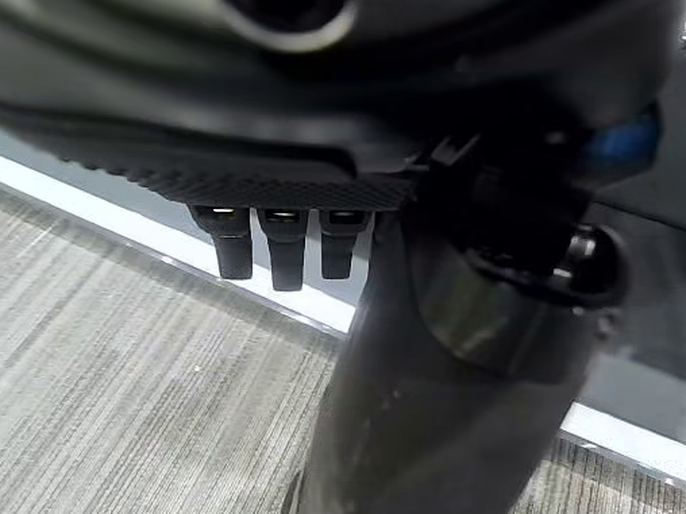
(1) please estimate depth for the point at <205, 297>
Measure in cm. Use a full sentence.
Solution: The camera is separated from the point at <205, 297> by 60.4 cm.
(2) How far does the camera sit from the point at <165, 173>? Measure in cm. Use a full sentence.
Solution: The estimated depth of the point at <165, 173> from the camera is 7.0 cm.
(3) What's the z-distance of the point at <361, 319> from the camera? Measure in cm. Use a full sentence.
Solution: The z-distance from the camera to the point at <361, 319> is 7.0 cm.
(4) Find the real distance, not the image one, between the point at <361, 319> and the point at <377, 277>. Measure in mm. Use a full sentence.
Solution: The straight-line distance between the point at <361, 319> and the point at <377, 277> is 9 mm.
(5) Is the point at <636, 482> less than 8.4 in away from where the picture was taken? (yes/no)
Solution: No.
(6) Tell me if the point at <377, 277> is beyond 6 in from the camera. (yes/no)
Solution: No.
